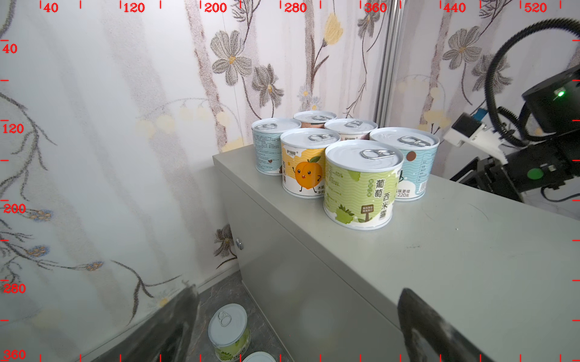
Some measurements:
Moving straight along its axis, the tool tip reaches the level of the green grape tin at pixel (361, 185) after 0.095 meters.
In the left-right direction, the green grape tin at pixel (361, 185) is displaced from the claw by 0.059 meters right.
